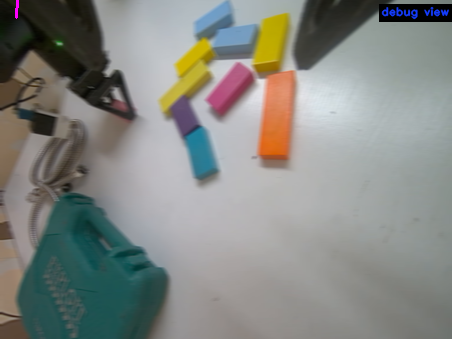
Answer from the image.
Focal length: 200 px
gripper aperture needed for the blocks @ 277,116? About 3.0 centimeters.
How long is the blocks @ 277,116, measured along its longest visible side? About 9.3 centimeters.
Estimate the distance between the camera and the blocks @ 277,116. About 20.5 centimeters.
